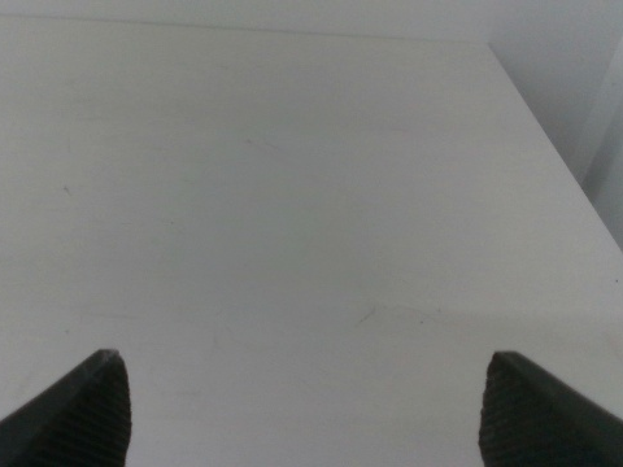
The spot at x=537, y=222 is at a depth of 15.2 inches.
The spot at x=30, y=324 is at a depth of 10.9 inches.
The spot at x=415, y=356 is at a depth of 11.3 inches.
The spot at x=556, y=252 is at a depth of 14.3 inches.
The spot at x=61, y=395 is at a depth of 3.6 inches.
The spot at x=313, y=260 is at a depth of 13.2 inches.
